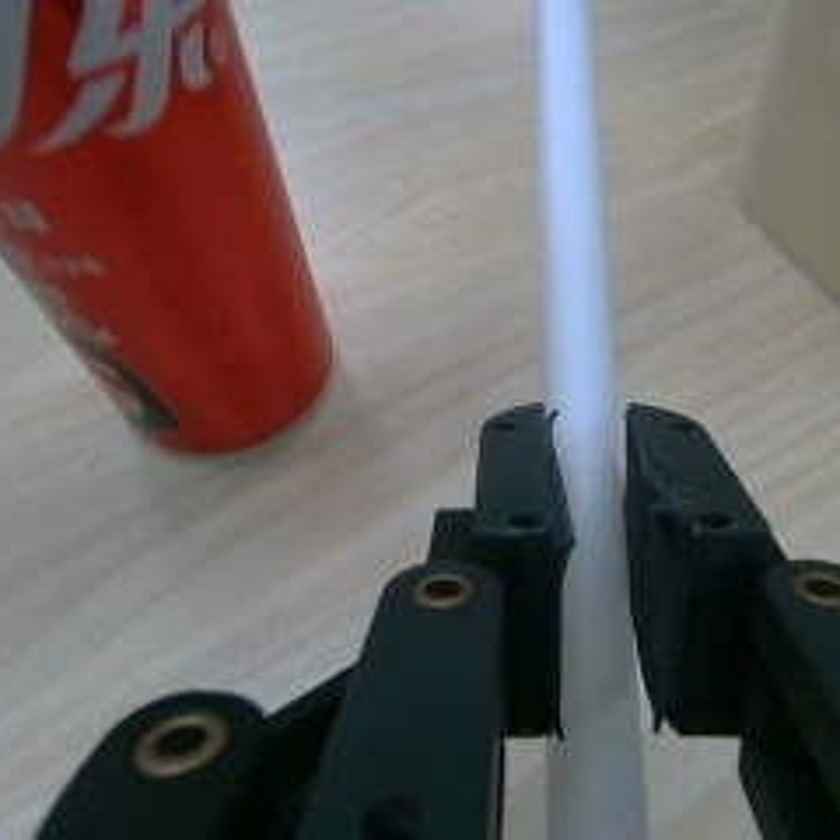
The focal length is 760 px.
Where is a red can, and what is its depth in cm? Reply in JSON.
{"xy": [71, 106], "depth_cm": 10.9}
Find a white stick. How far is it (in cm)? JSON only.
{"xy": [596, 796], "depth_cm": 7.9}
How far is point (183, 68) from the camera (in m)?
0.117
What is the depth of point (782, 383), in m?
0.209
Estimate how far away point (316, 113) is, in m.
0.270
